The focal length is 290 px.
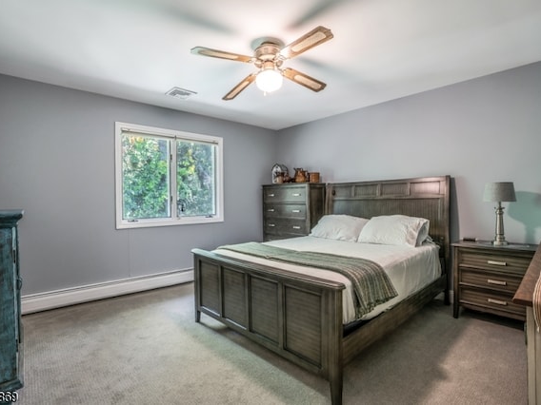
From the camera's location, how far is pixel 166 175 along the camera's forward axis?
4283 mm

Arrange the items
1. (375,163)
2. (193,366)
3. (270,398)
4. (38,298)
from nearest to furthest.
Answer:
1. (270,398)
2. (193,366)
3. (38,298)
4. (375,163)

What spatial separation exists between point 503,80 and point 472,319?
2.52 m

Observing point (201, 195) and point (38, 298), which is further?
point (201, 195)

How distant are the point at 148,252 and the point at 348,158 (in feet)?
10.6

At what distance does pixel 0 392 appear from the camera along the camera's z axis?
0.88 m

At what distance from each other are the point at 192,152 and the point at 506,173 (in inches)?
158

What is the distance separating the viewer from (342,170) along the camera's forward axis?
4566 millimetres

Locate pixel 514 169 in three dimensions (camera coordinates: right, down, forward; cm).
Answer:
(256, -34, 305)

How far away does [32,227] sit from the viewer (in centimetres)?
322

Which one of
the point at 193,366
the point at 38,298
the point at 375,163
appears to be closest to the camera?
the point at 193,366

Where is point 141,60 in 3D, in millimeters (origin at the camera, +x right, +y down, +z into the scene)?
(-1217, -1343, 2764)

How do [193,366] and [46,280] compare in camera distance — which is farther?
[46,280]

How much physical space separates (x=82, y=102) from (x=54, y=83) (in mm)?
313

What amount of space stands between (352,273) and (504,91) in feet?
9.02

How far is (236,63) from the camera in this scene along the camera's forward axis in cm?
282

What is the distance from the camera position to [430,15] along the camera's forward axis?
6.94 feet

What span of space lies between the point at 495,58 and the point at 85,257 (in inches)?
194

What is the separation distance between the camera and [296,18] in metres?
2.12

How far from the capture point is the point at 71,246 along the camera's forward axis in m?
3.47

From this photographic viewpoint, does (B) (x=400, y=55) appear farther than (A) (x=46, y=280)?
No

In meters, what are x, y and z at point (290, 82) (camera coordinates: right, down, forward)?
(0.23, -1.37, 3.32)

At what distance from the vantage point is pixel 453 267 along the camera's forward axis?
3019 mm
